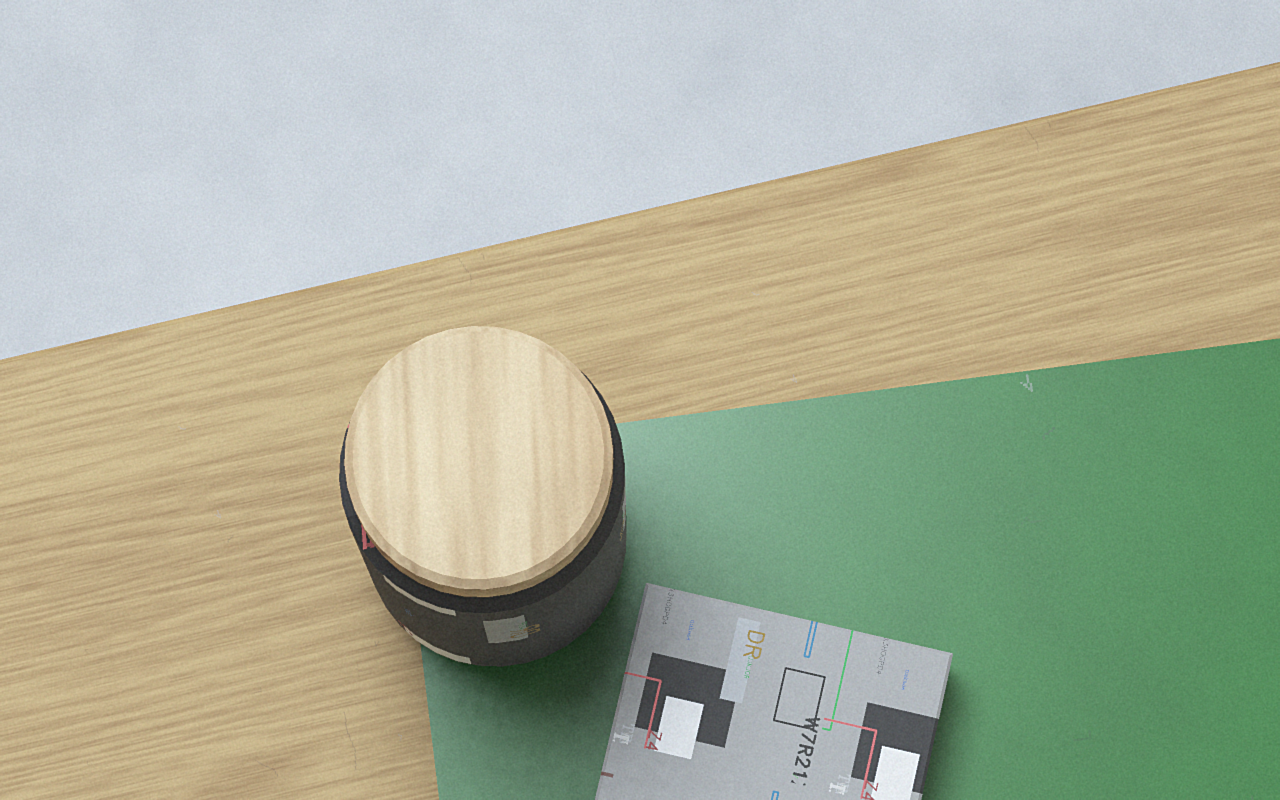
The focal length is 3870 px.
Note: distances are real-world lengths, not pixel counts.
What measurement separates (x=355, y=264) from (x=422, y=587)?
768mm

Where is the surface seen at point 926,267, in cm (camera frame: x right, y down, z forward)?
(7.4, -3.4, 100.2)

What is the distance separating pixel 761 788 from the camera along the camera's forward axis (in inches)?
37.44

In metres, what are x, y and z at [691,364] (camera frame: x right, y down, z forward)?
(0.013, -0.009, 0.997)

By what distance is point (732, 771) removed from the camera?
95.2 cm

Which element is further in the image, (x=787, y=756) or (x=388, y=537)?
(x=787, y=756)

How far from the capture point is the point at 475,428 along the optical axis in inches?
34.46

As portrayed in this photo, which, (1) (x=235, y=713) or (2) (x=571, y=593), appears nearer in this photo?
(2) (x=571, y=593)

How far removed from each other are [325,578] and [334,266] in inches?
26.29

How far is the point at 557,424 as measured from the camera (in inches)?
34.47

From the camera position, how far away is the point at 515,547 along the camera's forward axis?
0.870 meters

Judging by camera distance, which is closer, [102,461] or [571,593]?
[571,593]

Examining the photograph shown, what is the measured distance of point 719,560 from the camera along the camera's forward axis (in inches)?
38.75

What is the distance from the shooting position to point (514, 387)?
2.878 ft

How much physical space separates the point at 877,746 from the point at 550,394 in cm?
14.0

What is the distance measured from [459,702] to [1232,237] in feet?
0.767

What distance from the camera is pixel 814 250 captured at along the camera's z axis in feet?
3.291

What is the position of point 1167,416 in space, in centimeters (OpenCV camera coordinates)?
(13.5, 0.4, 99.2)

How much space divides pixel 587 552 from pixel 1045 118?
203mm

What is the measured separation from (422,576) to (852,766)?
0.140 meters

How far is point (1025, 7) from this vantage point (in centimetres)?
166.7
